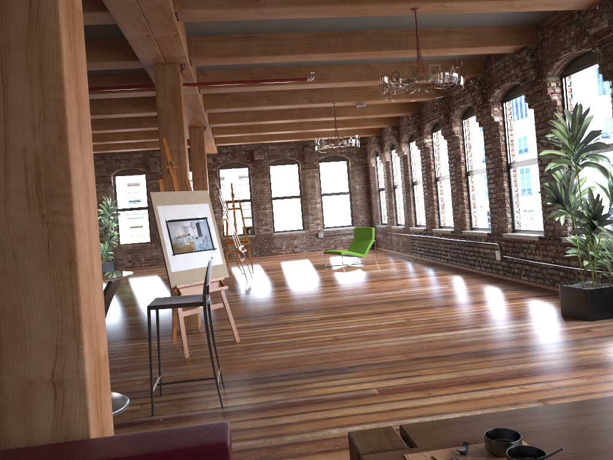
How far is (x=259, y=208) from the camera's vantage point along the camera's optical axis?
50.6 feet

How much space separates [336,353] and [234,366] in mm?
885

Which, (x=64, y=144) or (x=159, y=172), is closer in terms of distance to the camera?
(x=64, y=144)

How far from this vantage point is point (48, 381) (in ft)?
5.66

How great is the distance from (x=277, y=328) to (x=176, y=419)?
2495 millimetres

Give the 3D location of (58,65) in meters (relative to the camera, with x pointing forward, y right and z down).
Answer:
(1.75, -0.82, -0.46)

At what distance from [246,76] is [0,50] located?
6.12 meters

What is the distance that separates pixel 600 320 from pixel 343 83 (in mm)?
4681

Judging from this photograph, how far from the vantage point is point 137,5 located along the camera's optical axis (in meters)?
4.42

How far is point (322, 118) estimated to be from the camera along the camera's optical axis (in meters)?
10.9

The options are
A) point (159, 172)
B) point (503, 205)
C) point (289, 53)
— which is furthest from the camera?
point (159, 172)

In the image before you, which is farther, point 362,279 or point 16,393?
point 362,279

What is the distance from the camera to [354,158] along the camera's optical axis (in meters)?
15.8

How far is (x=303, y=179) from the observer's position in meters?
15.7

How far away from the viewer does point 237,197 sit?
15.5 m

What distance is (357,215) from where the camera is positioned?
15.8 metres

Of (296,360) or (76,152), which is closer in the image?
(76,152)

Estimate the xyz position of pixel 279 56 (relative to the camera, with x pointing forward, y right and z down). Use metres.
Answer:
(6.32, -0.32, -1.77)

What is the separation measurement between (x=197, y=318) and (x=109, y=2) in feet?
11.4

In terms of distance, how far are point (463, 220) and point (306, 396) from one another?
21.7 ft

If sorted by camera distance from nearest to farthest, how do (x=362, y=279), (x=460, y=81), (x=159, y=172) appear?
1. (x=460, y=81)
2. (x=362, y=279)
3. (x=159, y=172)

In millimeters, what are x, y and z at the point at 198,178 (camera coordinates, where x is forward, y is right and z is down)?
(10460, -2131, -538)

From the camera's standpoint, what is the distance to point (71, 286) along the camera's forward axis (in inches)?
68.5
